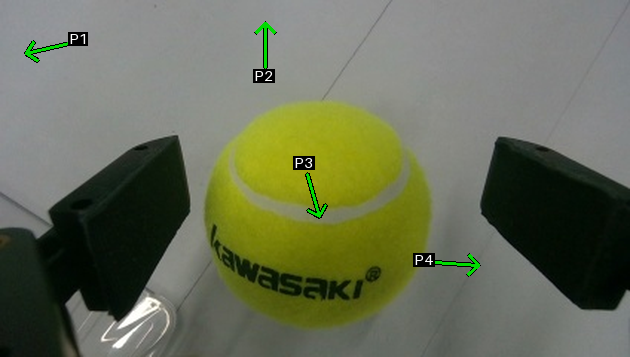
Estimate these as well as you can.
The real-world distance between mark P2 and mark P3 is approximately 0.105 meters.
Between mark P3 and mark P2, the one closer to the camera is mark P3.
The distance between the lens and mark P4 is 0.132 meters.
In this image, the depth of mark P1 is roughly 0.134 meters.
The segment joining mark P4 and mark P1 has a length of 0.209 meters.
